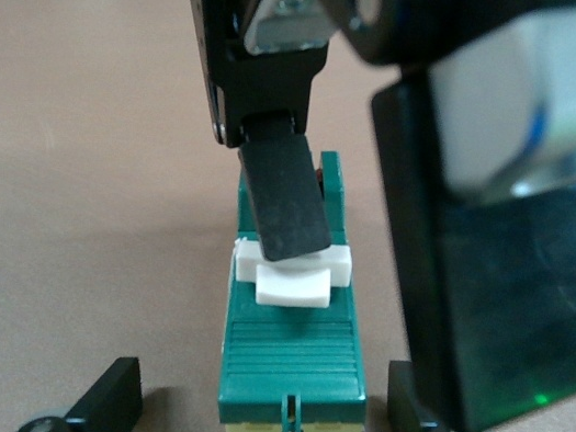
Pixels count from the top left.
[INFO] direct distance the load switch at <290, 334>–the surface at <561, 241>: 86 millimeters
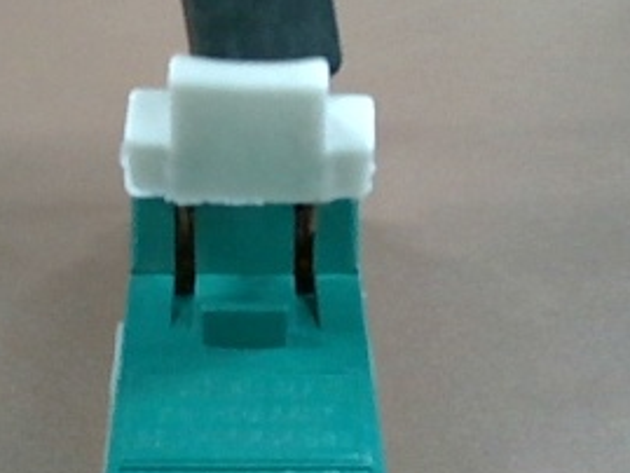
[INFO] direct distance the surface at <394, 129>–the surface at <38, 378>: 121 millimeters
